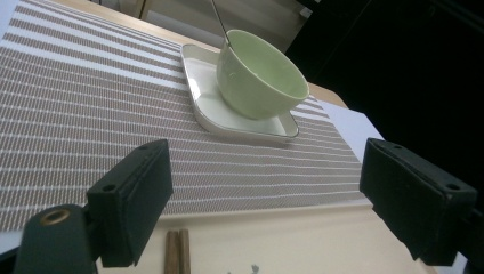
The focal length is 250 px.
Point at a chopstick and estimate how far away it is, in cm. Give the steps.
Location: (177, 247)
Edge pixels: (166, 251), (188, 251)
Apparent size = 188 - 166 = 22 px
Real size ~ 1.5 cm
Depth = focal length * real size / apparent size = 250 * 1.5 / 22 = 17.0 cm
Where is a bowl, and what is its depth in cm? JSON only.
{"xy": [260, 81], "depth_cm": 24.9}
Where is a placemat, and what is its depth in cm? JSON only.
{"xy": [95, 95], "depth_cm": 21.6}
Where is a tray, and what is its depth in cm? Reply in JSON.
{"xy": [219, 119], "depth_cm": 28.2}
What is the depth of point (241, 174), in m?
0.249
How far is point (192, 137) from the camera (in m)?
0.246
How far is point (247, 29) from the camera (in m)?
1.711
